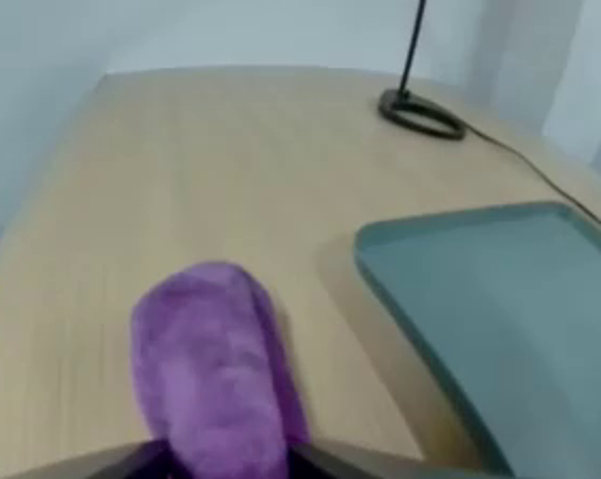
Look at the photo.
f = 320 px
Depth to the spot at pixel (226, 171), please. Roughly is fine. 28 cm
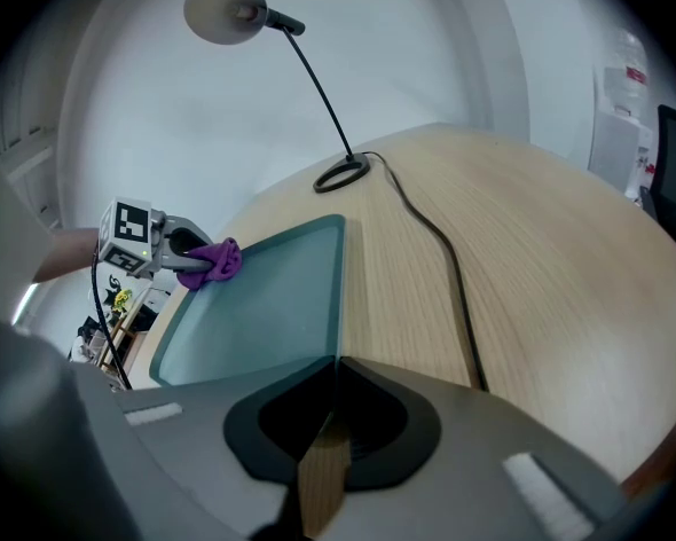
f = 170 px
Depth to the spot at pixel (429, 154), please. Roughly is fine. 31 cm
